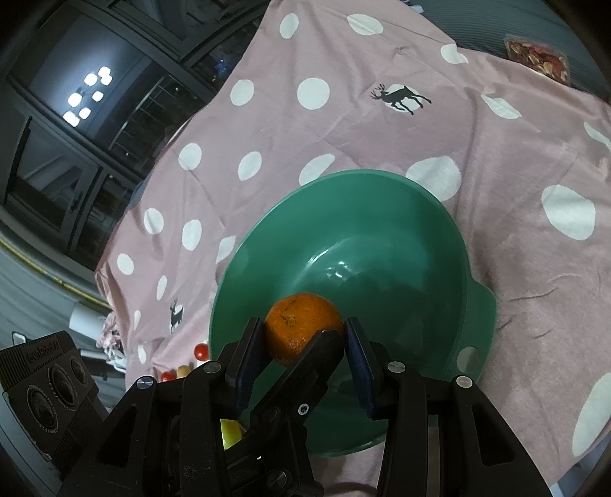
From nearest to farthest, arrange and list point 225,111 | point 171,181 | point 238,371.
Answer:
point 238,371 → point 225,111 → point 171,181

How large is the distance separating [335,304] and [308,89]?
397 mm

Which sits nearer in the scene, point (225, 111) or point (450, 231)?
point (450, 231)

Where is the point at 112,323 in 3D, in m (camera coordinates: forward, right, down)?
(0.655, -0.731, 0.231)

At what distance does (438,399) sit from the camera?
6.1 centimetres

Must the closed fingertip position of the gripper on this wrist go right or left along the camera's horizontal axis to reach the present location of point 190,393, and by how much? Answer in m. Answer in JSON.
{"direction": "left", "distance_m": 0.037}

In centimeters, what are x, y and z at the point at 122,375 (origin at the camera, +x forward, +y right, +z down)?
(106.4, -118.7, 73.8)

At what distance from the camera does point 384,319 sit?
18.1cm

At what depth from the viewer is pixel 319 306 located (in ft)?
0.369

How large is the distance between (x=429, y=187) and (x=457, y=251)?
142 mm

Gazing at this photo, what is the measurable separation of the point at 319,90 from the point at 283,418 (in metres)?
0.474

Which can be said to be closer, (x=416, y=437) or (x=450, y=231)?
(x=416, y=437)

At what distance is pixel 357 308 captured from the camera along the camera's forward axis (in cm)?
20.1

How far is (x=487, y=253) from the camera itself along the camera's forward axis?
0.490 ft

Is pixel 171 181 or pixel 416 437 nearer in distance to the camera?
pixel 416 437

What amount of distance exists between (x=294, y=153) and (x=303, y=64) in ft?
0.658

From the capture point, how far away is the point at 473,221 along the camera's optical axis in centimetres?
16.6

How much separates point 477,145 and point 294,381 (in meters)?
0.275

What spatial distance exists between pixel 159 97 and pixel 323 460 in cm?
137.1

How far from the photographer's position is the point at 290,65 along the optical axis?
13.98 inches

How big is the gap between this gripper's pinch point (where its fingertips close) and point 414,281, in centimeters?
9.8

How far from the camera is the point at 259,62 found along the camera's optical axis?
378 mm

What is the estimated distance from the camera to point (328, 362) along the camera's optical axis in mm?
95

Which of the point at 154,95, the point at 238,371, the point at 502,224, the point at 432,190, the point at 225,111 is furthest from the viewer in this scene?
the point at 154,95

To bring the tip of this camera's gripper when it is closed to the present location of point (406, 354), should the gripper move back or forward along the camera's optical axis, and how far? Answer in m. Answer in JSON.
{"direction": "forward", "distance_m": 0.026}

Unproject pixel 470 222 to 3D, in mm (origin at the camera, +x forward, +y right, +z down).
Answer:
(167, 145, -35)

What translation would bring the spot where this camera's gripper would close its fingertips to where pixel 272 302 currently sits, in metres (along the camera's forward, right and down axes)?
(0.118, -0.036, 0.006)
